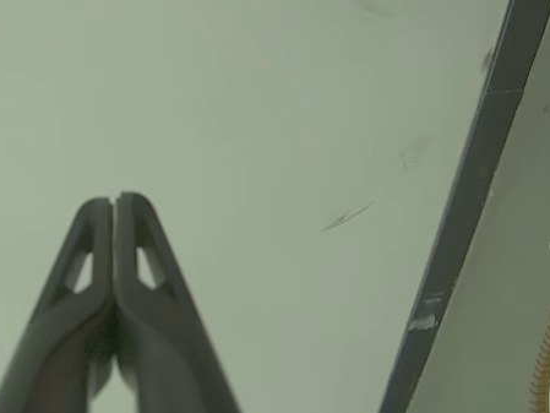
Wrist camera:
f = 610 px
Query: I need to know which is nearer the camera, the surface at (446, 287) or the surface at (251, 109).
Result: the surface at (251, 109)
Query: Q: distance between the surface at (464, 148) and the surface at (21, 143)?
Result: 46.1 centimetres
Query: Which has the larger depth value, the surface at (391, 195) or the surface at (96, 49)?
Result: the surface at (391, 195)
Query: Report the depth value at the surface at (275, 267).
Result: 75.4 centimetres
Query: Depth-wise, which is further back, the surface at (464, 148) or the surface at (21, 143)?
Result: the surface at (464, 148)
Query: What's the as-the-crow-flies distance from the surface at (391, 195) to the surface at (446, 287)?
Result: 18.6 centimetres
